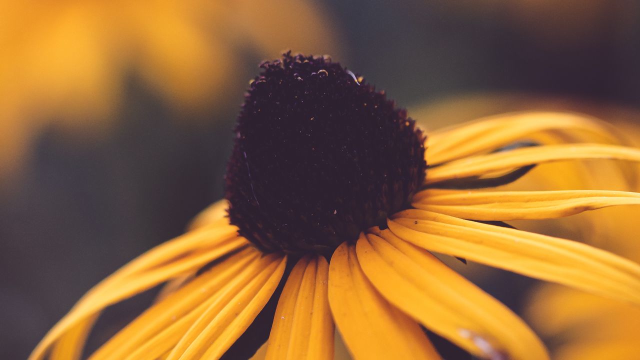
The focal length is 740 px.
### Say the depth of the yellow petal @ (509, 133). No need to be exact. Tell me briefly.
About 7 cm from the camera.

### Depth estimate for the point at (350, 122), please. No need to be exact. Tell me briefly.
Around 6 cm.

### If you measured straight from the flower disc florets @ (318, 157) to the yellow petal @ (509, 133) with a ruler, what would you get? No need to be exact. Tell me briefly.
2 cm or so.

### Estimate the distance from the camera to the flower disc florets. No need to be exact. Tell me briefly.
Close to 6 cm.

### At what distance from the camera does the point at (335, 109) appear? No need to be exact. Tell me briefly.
About 6 cm.

